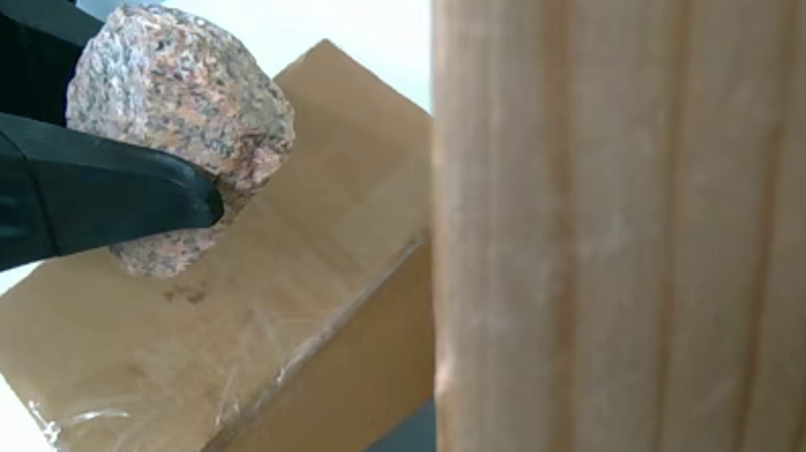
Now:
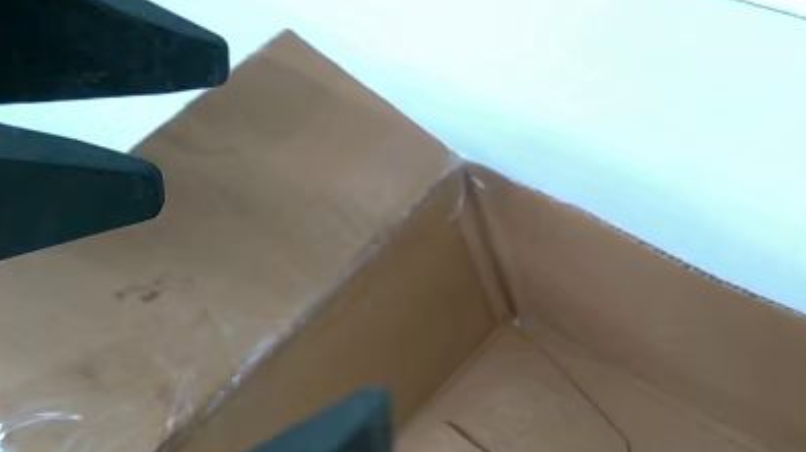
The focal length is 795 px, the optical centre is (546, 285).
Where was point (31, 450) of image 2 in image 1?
[86, 448]
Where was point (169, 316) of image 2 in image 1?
[215, 317]
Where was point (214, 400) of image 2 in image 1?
[258, 398]
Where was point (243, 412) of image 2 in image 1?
[285, 410]
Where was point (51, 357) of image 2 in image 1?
[104, 357]
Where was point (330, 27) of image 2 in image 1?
[361, 34]
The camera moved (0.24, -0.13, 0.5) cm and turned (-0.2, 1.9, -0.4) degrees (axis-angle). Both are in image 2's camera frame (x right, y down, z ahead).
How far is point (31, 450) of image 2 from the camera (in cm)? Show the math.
Same point in image 1: (86, 448)
Lens distortion: small
With the camera's turn undone = (86, 448) rotated by (0.2, -1.9, 0.4) degrees = (49, 445)
Shift in x = 49 - 31 = 18 px
Pixels from centre = 49 - 546 = -497 px
Depth = (focal length * move right - pixels from centre * move ahead) / shift = (795 * 0.24 - (-497) * 0.5) / 18 = (190.8 - (-248.5)) / 18 = 439.3 / 18 = 24.4 cm
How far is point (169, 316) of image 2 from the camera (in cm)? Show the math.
Same point in image 1: (215, 317)
Lens distortion: small
With the camera's turn undone = (215, 317) rotated by (0.2, -1.9, 0.4) degrees = (183, 312)
Shift in x = 183 - 169 = 14 px
Pixels from centre = 183 - 546 = -363 px
Depth = (focal length * move right - pixels from centre * move ahead) / shift = (795 * 0.24 - (-363) * 0.5) / 14 = (190.8 - (-181.5)) / 14 = 372.3 / 14 = 26.6 cm
